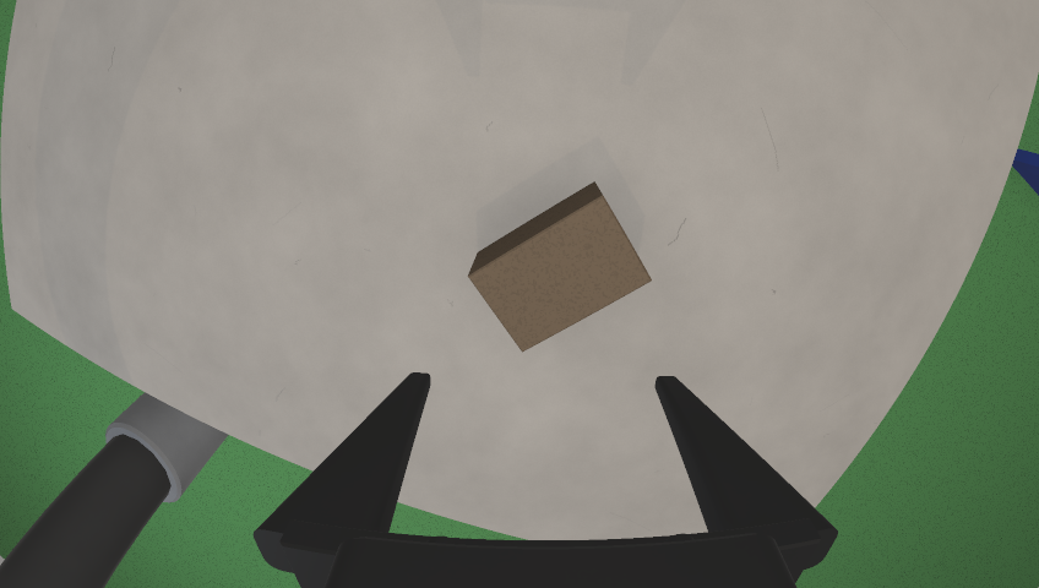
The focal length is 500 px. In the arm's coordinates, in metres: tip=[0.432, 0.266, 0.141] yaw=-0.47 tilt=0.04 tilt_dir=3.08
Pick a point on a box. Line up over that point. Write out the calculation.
Box: pixel (558, 268)
Going straight down, the gripper lands at: (544, 266)
Error right in the picture ≈ 0.006 m
Error up in the picture ≈ -0.001 m
Picture right, in the arm's axes = (cos(yaw), sin(yaw)) = (cos(-0.47), sin(-0.47)) = (0.892, -0.453)
Picture up, in the arm's axes = (-sin(yaw), cos(yaw)) = (0.453, 0.892)
Move = error right × picture right + error up × picture up = 0.006 × (0.892, -0.453) + (-0.001) × (0.453, 0.892) = (0.005, -0.004) m
Goal = tip + move = (0.432, 0.266) + (0.005, -0.004) = (0.437, 0.262) m
Distance to move = √(0.005² + (-0.004)²) = 0.006 m
Lined up to begin with (within 0.02 m)? 0.006 < 0.02, so yes
